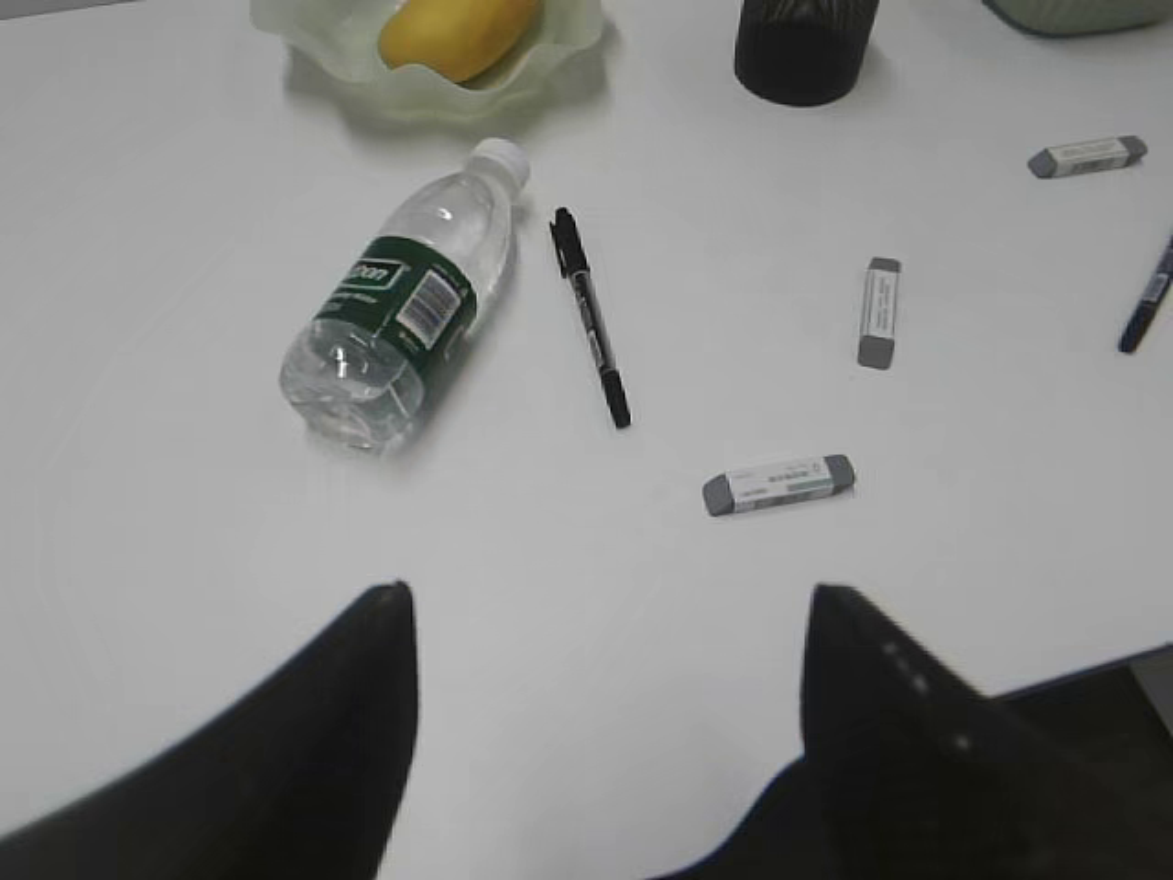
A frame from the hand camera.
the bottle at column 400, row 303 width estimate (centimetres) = 6.3
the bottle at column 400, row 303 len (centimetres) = 17.6
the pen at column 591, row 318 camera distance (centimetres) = 43.9
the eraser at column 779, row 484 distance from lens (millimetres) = 386
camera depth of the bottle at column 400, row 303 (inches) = 15.0
